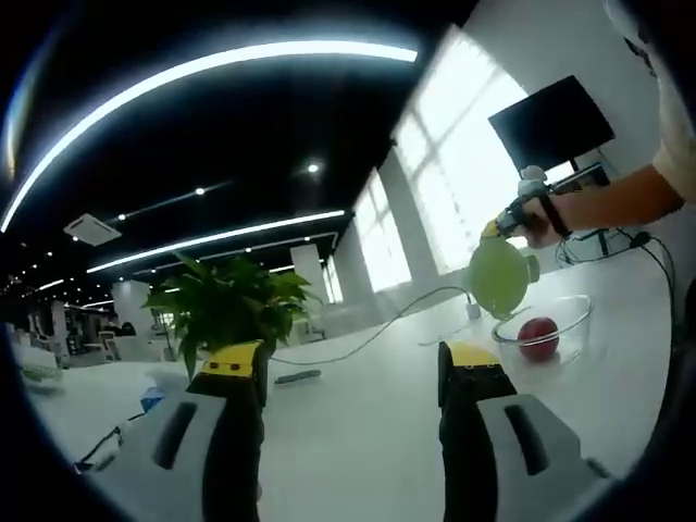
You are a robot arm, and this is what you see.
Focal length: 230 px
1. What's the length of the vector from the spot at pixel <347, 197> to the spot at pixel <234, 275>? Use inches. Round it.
The distance is about 155 in.
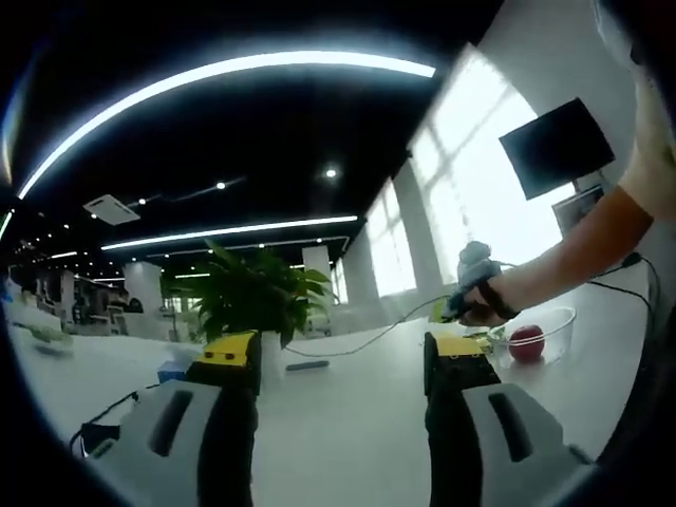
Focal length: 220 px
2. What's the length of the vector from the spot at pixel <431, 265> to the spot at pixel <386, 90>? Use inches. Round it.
The distance is about 83 in.
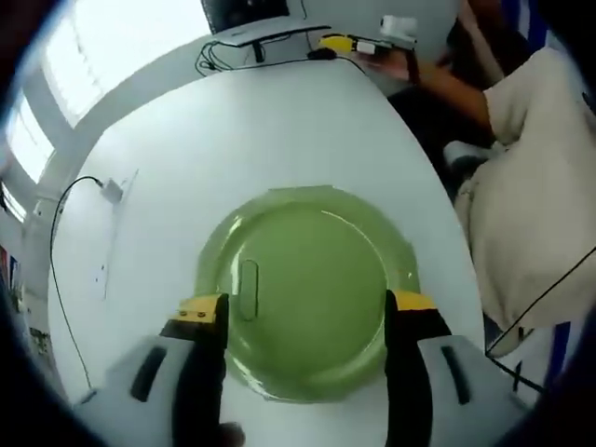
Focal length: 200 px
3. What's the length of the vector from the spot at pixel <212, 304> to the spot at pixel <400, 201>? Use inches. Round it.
The distance is about 9 in.
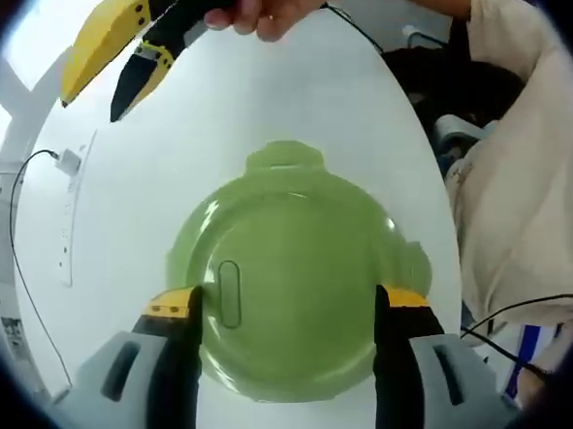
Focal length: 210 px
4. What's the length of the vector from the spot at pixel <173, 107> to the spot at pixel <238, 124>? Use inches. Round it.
The distance is about 5 in.
